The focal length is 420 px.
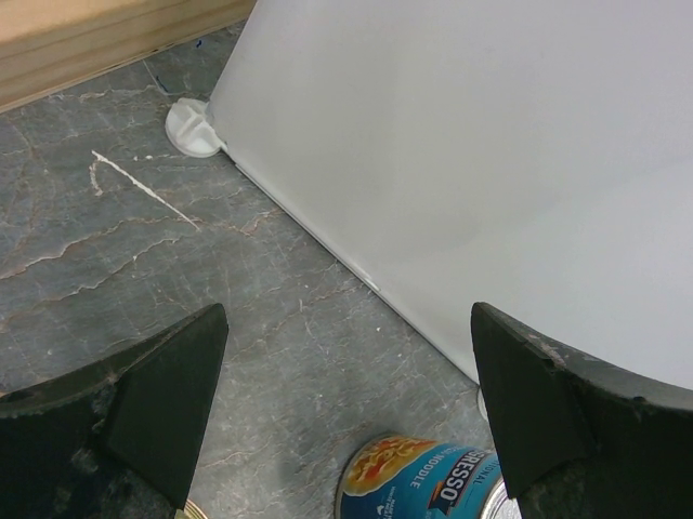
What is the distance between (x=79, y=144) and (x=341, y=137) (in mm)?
142

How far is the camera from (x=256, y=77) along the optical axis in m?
0.200

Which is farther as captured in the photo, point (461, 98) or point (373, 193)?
point (373, 193)

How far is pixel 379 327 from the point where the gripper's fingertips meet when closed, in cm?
15.9

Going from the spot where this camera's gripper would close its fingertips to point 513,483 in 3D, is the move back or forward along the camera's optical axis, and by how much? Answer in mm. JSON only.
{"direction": "back", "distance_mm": 43}

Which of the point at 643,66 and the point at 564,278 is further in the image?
the point at 564,278

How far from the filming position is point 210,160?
0.861 feet

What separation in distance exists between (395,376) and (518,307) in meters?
0.107

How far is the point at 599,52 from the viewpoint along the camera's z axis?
0.413 feet

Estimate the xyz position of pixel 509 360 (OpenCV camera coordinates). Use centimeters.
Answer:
(4.0, 2.6, 10.7)

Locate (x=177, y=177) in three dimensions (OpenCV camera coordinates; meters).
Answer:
(-0.104, -0.048, 0.249)

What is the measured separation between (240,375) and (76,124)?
0.165 metres

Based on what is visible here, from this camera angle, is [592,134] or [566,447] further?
[592,134]

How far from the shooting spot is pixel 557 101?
0.143 metres

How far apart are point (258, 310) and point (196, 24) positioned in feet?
0.596

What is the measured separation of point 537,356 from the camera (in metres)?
0.091

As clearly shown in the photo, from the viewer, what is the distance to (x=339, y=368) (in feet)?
0.917

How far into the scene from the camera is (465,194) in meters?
0.194

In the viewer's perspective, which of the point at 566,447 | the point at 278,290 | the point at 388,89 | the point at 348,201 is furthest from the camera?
the point at 278,290

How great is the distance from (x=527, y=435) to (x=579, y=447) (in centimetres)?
2.5

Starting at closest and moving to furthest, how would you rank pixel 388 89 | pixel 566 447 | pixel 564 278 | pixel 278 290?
pixel 566 447 → pixel 388 89 → pixel 564 278 → pixel 278 290

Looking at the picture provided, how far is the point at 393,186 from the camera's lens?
213 millimetres

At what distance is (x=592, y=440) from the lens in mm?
68

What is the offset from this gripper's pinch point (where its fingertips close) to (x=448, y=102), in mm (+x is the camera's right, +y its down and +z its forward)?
(39, -80, 13)

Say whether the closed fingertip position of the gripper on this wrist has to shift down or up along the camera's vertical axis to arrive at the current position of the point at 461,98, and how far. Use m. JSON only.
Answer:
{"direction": "up", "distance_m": 0.080}

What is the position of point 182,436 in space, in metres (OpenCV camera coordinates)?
(-0.046, 0.048, 0.113)

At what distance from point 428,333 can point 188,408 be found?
0.719 ft
